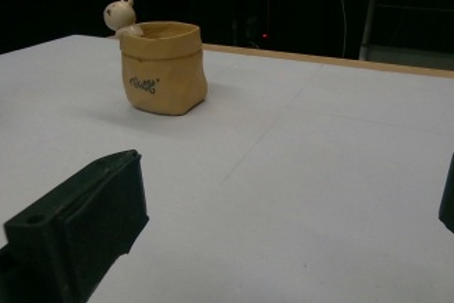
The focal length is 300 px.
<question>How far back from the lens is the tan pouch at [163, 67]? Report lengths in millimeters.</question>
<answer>278 mm</answer>
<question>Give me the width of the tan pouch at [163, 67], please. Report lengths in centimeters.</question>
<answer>8 cm</answer>
